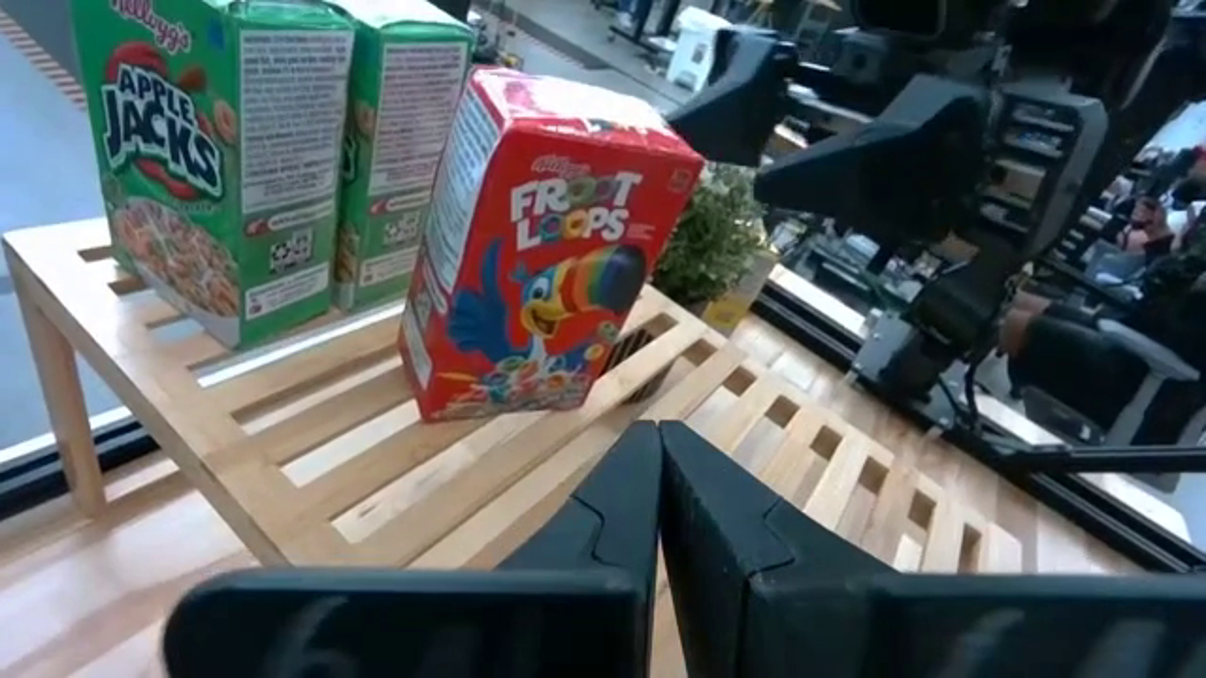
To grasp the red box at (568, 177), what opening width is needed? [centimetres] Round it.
8
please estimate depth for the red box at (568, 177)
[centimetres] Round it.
18
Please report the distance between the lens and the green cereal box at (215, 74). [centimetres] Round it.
17
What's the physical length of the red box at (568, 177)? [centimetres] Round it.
12
